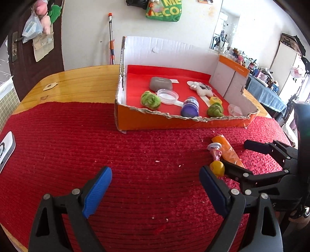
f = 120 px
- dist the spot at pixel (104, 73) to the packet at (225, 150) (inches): 14
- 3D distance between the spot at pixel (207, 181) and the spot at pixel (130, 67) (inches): 11
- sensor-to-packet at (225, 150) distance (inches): 6
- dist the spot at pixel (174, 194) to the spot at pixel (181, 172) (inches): 1
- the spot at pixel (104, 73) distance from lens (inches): 11
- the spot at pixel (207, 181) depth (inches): 4
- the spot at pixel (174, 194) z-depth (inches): 4
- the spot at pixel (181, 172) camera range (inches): 5
